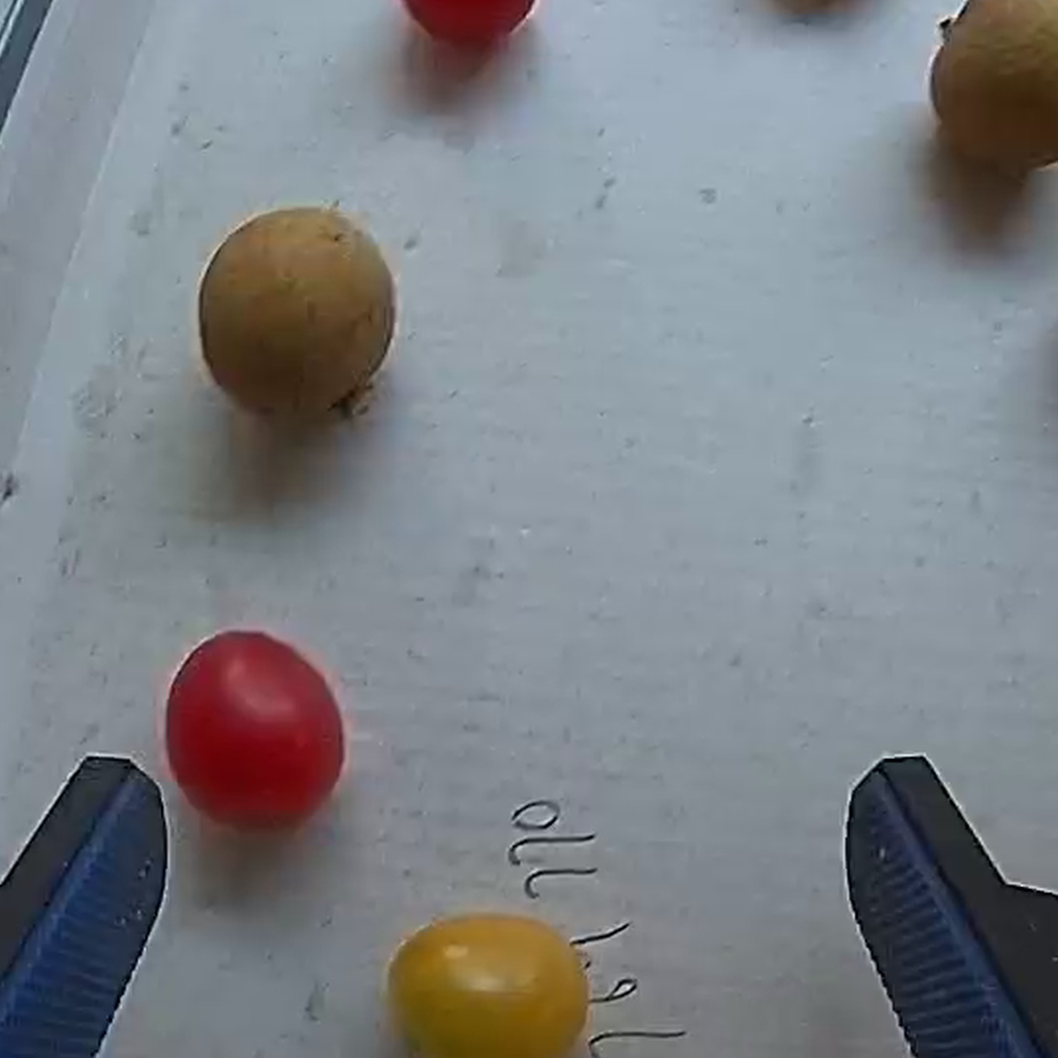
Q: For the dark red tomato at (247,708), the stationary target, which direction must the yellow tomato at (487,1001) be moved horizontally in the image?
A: Left.
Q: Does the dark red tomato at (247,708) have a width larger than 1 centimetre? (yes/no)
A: Yes.
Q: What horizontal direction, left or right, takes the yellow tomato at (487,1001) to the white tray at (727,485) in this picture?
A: Right.
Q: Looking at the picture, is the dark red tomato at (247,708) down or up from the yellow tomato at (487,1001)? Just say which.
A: Up.
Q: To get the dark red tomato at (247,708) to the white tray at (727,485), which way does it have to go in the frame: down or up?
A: Up.
